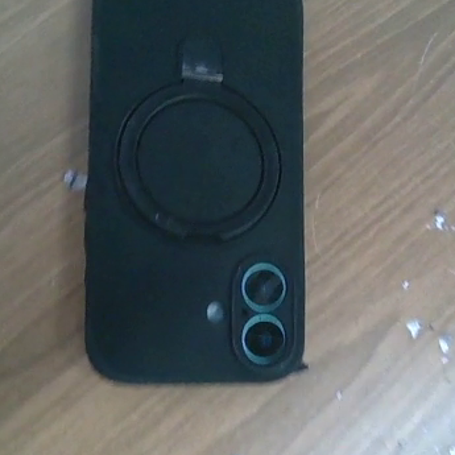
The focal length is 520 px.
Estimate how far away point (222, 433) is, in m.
0.186
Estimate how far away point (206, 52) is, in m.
0.179
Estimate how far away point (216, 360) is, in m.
0.174
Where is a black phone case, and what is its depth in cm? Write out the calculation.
Location: (195, 187)
Endpoints: (89, 178), (302, 178)
Size in pixels = 302 - 89 = 213 px
Actual size ≈ 7.4 cm
Depth = focal length * actual size / size in pixels = 520 * 7.4 / 213 = 18.1 cm
